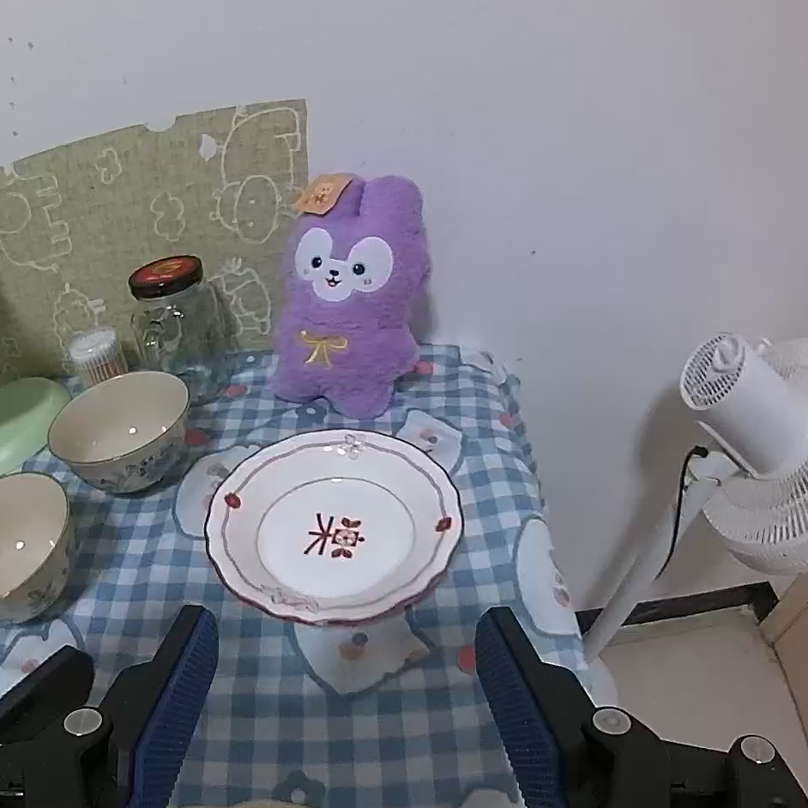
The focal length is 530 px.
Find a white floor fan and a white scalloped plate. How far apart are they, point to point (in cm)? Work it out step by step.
White floor fan: at (786, 452), depth ≈ 41.5 cm
White scalloped plate: at (332, 533), depth ≈ 38.6 cm
Difference in the image plane ≈ 48.2 cm
Depth difference = 41.5 - 38.6 = 2.9 cm
Straight-line distance = √(difference in the image plane² + depth difference²) = √(48.2² + 2.9²) = 48.3 cm
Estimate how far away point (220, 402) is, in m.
0.522
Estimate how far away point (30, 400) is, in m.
0.527
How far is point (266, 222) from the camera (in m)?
0.482
